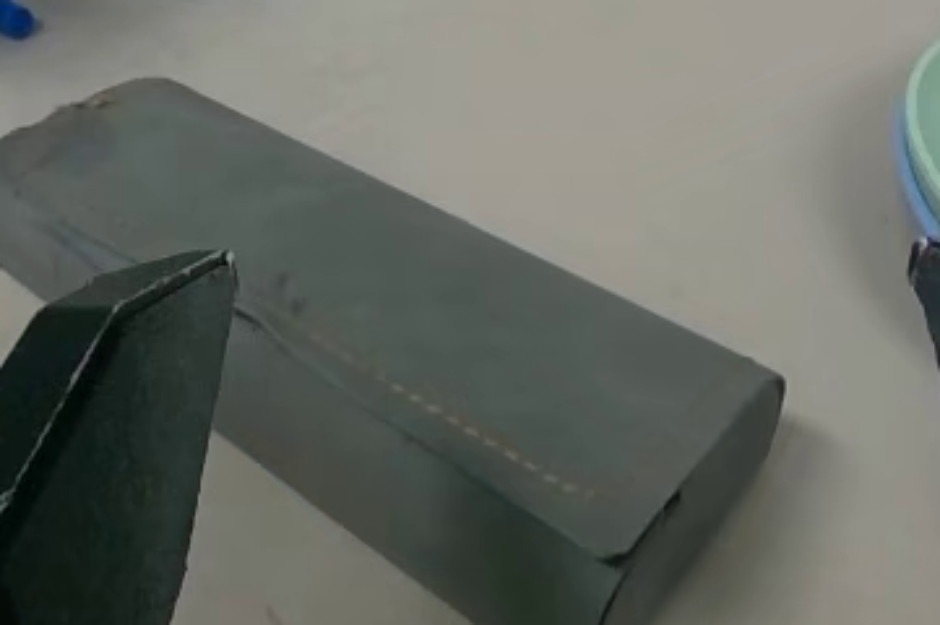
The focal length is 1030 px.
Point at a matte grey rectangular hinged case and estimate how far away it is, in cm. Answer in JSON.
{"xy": [391, 358], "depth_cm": 15.4}
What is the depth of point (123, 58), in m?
0.290
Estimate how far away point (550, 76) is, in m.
0.276
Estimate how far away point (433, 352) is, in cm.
15.4
